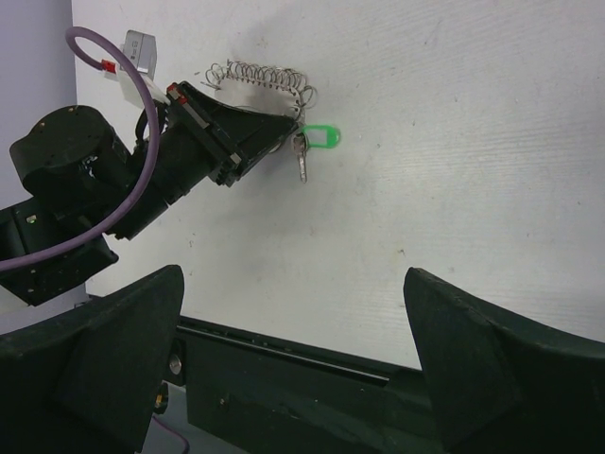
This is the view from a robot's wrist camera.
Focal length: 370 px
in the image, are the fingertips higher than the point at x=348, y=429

yes

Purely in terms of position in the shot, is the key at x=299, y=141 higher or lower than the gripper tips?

higher

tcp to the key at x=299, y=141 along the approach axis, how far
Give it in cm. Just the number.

24.8

